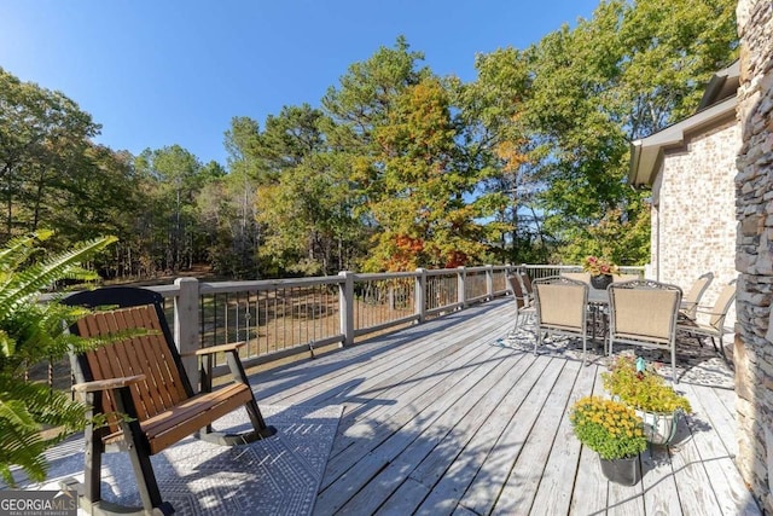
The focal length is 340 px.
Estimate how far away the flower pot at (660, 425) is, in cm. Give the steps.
Edges: (635, 412), (679, 412)
Physical size ≈ 25.6 cm
Apparent size = 679 − 635 = 44 px
Distance = focal length × physical size ÷ apparent size = 340 × 25.6 ÷ 44 = 197.8 cm
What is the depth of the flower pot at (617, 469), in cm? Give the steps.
Edges: (601, 470), (641, 470)
Physical size ≈ 21.0 cm
Apparent size = 641 − 601 = 40 px
Distance = focal length × physical size ÷ apparent size = 340 × 21.0 ÷ 40 = 178.5 cm
